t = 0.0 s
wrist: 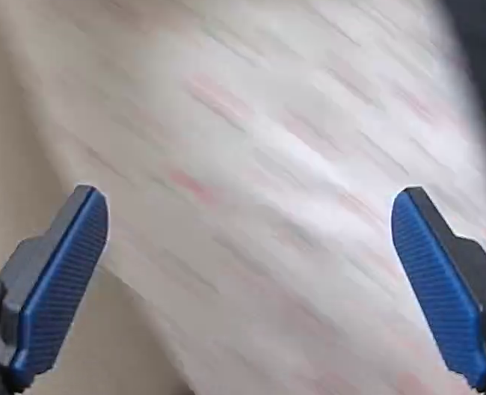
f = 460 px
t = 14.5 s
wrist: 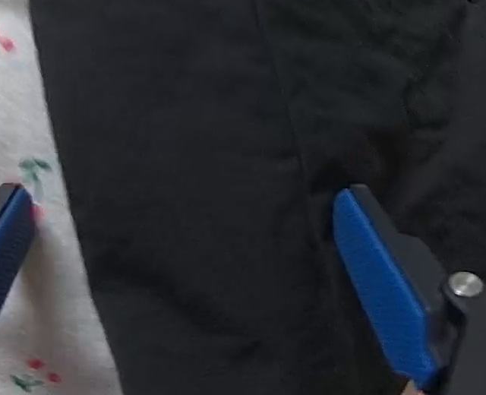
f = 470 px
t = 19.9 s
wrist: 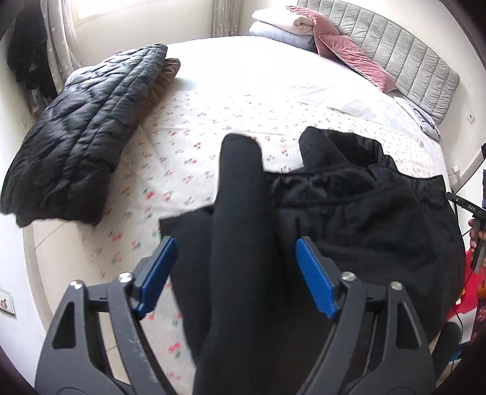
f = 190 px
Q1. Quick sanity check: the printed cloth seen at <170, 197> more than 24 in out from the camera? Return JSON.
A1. {"answer": false}

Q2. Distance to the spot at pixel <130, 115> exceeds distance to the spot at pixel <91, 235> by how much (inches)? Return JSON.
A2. {"answer_in": 2}

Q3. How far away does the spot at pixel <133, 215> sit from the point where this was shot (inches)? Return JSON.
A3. {"answer_in": 9}

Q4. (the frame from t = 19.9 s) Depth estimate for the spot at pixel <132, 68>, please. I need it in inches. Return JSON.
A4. {"answer_in": 12}

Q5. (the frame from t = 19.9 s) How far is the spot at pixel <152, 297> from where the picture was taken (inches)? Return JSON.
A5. {"answer_in": 3}

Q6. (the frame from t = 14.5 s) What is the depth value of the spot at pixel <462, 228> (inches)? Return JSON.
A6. {"answer_in": 8}

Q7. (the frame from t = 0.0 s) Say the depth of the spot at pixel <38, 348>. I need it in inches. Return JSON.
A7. {"answer_in": 3}

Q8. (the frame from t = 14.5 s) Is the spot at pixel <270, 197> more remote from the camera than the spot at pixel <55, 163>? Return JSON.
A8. {"answer": true}

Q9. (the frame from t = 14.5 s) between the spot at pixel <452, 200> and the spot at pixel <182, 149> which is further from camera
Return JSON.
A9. {"answer": "spot at pixel <452, 200>"}

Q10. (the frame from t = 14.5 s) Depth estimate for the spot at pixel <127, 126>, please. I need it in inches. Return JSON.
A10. {"answer_in": 5}

